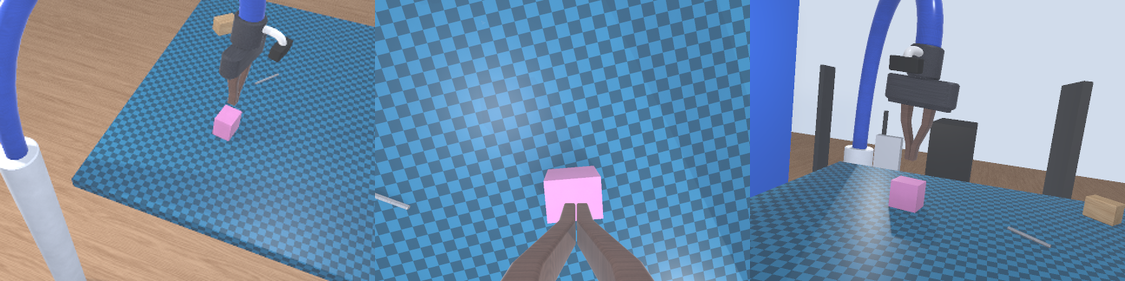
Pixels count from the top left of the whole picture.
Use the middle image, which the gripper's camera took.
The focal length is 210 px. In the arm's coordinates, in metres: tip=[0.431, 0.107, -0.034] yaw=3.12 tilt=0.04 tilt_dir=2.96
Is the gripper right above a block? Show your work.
Block: pixel (573, 191)
Going straight down, the gripper lands at: (574, 195)
Gap right in the image ≈ -0.001 m
Gap up in the image ≈ 0.004 m
Image right, in the arm's axes = (cos(yaw), sin(yaw)) = (cos(3.12), sin(3.12)) = (-1.000, 0.022)
Image up, in the arm's axes = (-sin(yaw), cos(yaw)) = (-0.022, -1.000)
Move = gap right · image right + gap up · image up = -0.001 · (-1.000, 0.022) + 0.004 · (-0.022, -1.000) = (0.001, -0.004) m
New position = tip + move = (0.431, 0.107) + (0.001, -0.004) = (0.432, 0.103) m
Length of the move = √(0.001² + (-0.004)²) = 0.004 m
Lined up (within 0.02 m)? 0.004 < 0.02, so yes
